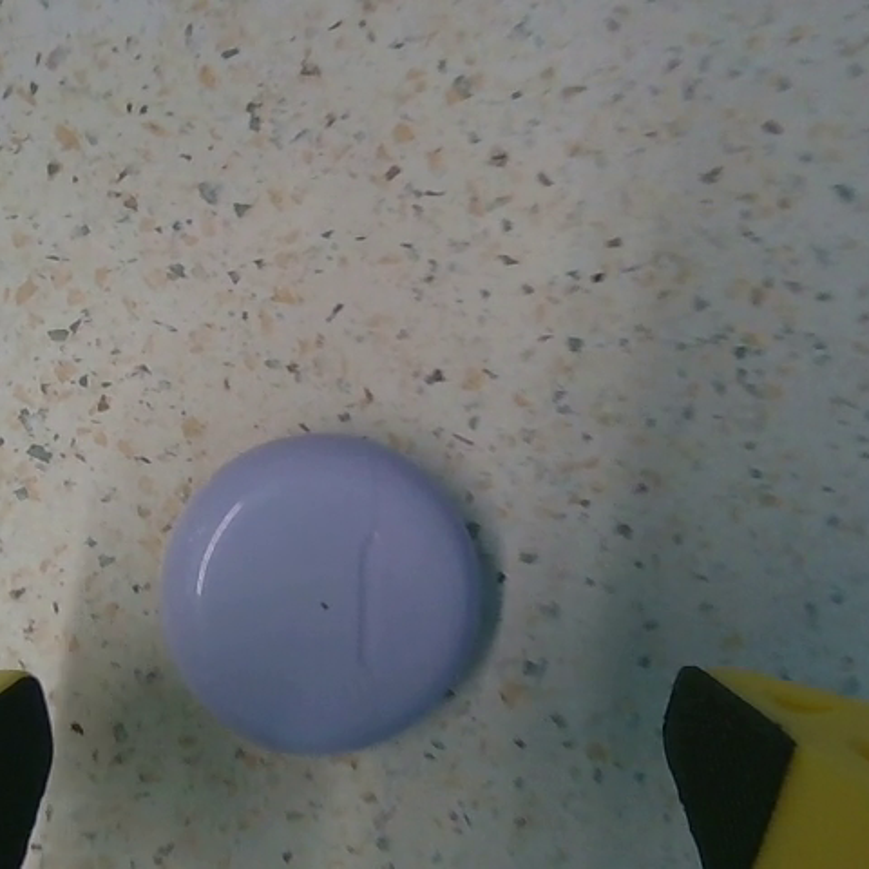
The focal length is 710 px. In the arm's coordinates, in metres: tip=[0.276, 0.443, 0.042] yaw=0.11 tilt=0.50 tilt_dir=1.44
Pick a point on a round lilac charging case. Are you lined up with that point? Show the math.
Round lilac charging case: at (321, 578)
Going straight down, the gripper lands at: (346, 679)
Gap right in the picture ≈ -0.004 m
Gap up in the picture ≈ 0.015 m
Picture right, in the arm's axes = (cos(yaw), sin(yaw)) = (cos(0.11), sin(0.11)) = (0.994, 0.110)
Picture up, in the arm's axes = (-sin(yaw), cos(yaw)) = (-0.110, 0.994)
Move = gap right × picture right + gap up × picture up = -0.004 × (0.994, 0.110) + 0.015 × (-0.110, 0.994) = (-0.006, 0.014) m
Goal = tip + move = (0.276, 0.443) + (-0.006, 0.014) = (0.270, 0.457) m
Length of the move = √((-0.006)² + 0.014²) = 0.015 m
Lined up (within 0.02 m)? 0.015 < 0.02, so yes
